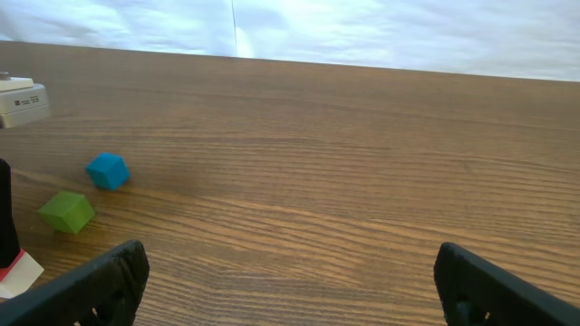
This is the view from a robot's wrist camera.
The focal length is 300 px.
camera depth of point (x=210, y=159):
36 cm.
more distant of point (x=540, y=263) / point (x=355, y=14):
Point (x=355, y=14).
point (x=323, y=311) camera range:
22 cm.
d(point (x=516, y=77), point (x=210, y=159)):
55 cm.
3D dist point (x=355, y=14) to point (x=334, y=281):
45 cm.
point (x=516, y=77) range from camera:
53 cm.
